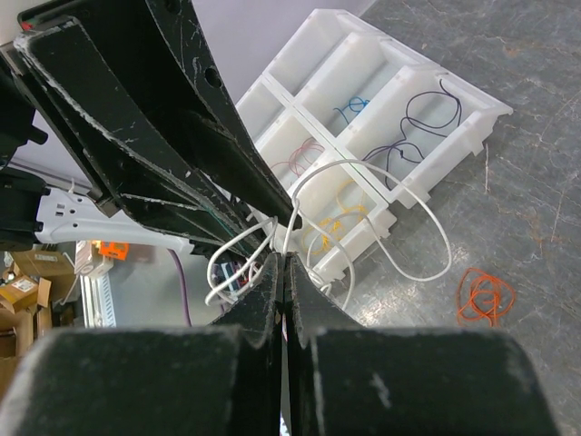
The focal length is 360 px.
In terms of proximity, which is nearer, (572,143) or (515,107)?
(572,143)

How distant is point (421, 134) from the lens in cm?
50.4

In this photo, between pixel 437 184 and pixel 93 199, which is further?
pixel 437 184

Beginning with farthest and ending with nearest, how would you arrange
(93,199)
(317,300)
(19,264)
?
(19,264) > (93,199) > (317,300)

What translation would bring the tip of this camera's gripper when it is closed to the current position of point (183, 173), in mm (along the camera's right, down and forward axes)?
(-42, -37, 1)

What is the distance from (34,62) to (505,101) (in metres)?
0.513

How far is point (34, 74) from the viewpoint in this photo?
12.4 cm

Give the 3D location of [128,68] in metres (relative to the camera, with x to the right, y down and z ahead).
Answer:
(-0.069, -0.064, 0.151)

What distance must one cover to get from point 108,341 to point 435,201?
49.5 centimetres

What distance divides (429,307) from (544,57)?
13.75 inches

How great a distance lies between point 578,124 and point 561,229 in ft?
0.413

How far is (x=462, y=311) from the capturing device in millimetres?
426

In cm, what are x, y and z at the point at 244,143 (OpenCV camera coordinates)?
(-2.0, -3.5, 16.4)

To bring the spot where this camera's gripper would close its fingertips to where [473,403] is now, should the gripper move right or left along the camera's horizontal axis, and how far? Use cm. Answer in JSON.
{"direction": "right", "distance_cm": 1.8}

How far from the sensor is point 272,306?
0.088 m

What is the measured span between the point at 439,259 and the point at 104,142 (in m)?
0.417

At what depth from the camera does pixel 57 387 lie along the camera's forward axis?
0.100 ft

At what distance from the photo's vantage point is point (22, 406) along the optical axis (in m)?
0.030

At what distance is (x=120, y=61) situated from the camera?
0.148m

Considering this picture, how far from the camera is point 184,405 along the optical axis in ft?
0.105

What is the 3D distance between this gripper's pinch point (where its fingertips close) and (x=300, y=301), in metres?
0.059

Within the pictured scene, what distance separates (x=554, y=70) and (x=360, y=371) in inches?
21.72

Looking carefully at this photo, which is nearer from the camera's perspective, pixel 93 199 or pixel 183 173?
pixel 183 173

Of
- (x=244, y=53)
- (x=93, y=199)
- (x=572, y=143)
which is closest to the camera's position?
(x=93, y=199)

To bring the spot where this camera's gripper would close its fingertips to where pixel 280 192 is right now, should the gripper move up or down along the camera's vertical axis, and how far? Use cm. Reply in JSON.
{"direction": "up", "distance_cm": 3.1}

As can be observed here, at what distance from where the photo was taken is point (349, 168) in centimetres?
47.9

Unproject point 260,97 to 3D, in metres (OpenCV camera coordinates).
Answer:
(-0.051, -0.220, 0.646)
